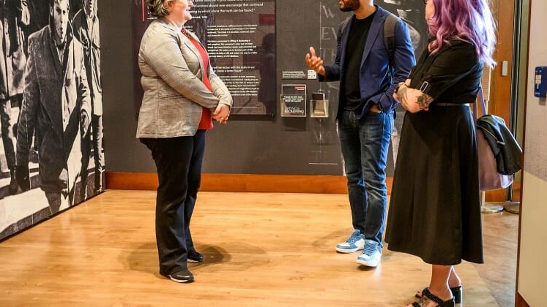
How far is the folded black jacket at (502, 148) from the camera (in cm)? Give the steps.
Edge pixels: (485, 114), (514, 174)
Physical size ~ 29.1 cm
Size in pixels = sqrt((514 - 485)**2 + (174 - 114)**2) = 67 px
Focal length ~ 550 px
Distance from the camera = focal length * physical size / size in pixels = 550 * 29.1 / 67 = 238.9 cm
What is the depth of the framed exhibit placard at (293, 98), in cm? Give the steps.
Edge pixels: (293, 84), (293, 117)
Physical size ~ 31.7 cm
Size in pixels = 117 - 84 = 33 px
Distance from the camera = focal length * physical size / size in pixels = 550 * 31.7 / 33 = 528.3 cm
